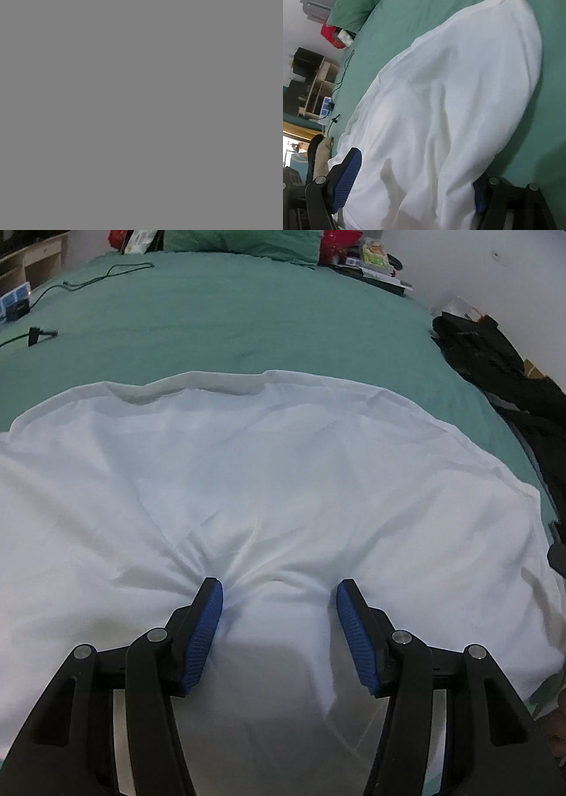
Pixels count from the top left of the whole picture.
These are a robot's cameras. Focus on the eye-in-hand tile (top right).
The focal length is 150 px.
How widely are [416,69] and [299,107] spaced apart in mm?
1912

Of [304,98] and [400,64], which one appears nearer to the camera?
[400,64]

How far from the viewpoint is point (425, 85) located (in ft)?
0.543

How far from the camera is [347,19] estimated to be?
0.920m

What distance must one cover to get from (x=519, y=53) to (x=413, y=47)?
0.151m

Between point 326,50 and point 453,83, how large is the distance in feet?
7.483

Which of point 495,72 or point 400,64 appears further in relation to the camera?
point 400,64

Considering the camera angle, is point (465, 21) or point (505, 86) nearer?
point (505, 86)

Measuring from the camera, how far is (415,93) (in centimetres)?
16.9

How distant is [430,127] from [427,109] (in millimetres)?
20

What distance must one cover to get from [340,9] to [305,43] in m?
1.193

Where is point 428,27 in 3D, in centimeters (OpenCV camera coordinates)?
(1.0, -13.7, 20.7)

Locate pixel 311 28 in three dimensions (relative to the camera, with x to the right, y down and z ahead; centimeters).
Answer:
(-146.9, -117.1, 130.0)

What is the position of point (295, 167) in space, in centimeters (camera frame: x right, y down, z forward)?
(-108.4, 46.8, 86.7)

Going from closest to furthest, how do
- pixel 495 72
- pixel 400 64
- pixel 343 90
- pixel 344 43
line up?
pixel 495 72 → pixel 400 64 → pixel 343 90 → pixel 344 43

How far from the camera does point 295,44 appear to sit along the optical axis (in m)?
1.379

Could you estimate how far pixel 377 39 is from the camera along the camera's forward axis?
1.392 ft

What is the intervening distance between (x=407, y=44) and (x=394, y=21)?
18.5 cm

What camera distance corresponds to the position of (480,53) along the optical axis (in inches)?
4.64

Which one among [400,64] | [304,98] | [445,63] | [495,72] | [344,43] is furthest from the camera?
[304,98]

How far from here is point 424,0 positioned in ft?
0.825

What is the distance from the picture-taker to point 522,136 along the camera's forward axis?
84 mm

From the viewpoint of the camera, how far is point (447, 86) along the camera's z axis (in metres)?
0.144
